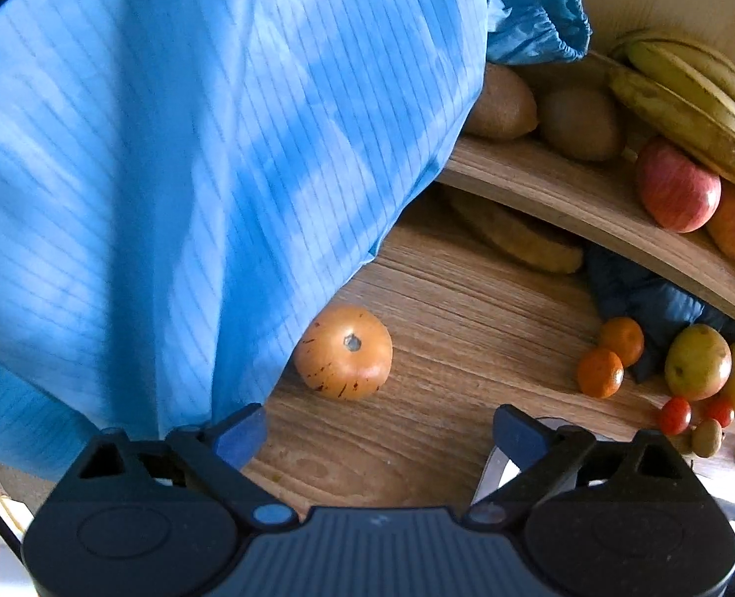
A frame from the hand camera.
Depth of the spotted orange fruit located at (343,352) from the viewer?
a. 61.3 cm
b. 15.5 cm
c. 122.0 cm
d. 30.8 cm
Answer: b
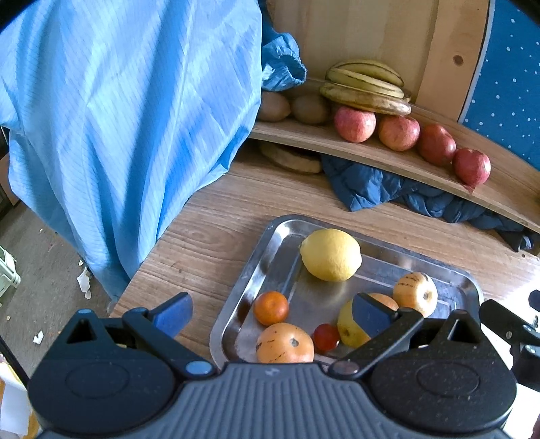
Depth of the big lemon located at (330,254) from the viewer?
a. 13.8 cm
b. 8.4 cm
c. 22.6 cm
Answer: c
